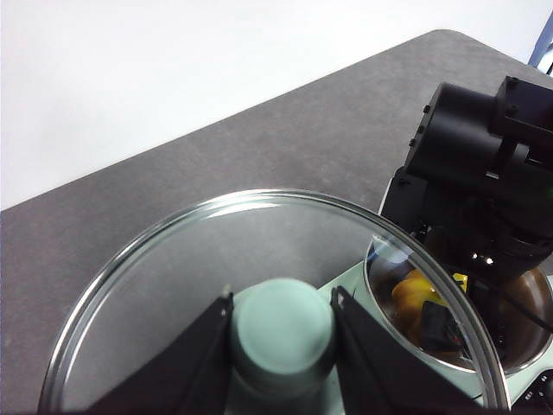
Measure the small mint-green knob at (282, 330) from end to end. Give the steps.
Physical size ≈ 3.0 cm
Endpoints: (282, 278), (282, 396)
Apparent size = 396 − 278 = 118 px
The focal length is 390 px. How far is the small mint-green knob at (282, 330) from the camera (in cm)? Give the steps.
Depth = focal length × physical size ÷ apparent size = 390 × 3.0 ÷ 118 = 9.9 cm
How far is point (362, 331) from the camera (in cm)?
9.1
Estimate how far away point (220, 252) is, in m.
0.163
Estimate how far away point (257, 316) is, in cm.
10.4
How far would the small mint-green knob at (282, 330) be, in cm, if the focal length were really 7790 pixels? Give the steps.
Depth = focal length × physical size ÷ apparent size = 7790 × 3.0 ÷ 118 = 198.1 cm
